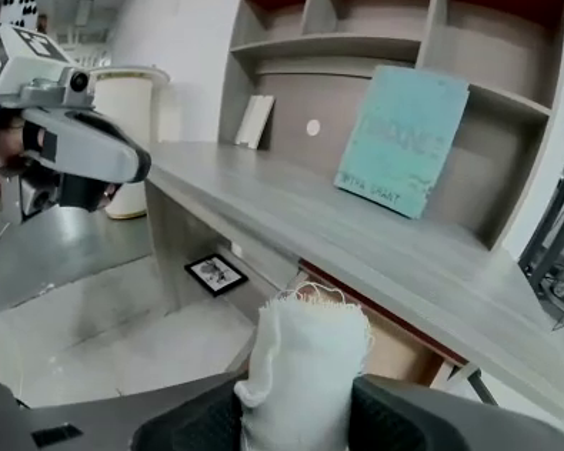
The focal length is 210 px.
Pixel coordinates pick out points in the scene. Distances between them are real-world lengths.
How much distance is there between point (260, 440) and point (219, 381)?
0.031 metres

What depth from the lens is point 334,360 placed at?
65 mm

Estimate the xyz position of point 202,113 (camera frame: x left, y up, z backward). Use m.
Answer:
(0.417, 0.593, -1.077)

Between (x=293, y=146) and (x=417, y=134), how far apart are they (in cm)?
47.3

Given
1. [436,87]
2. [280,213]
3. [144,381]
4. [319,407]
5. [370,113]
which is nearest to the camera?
[319,407]

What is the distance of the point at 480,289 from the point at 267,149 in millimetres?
791

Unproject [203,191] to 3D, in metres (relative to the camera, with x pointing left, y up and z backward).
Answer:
(0.105, 0.047, -0.287)

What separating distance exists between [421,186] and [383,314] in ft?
0.794

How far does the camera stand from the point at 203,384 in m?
0.067

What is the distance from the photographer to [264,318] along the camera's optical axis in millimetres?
77

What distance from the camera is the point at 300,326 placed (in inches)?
2.67

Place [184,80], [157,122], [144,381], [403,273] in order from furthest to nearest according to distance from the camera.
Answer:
1. [157,122]
2. [184,80]
3. [144,381]
4. [403,273]

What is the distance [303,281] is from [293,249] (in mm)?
70

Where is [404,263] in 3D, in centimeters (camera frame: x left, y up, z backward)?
(-12.1, -3.4, -19.1)

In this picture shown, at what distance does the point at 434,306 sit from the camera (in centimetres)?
13.6

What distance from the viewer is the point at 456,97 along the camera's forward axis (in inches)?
10.65

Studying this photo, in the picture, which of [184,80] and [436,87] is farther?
[184,80]

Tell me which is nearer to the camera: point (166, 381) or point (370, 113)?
point (370, 113)

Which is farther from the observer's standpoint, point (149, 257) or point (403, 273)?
point (149, 257)

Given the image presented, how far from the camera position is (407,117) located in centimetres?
32.8

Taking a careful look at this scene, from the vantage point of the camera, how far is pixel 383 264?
0.591ft

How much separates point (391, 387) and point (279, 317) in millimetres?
51

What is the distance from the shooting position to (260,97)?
2.546ft
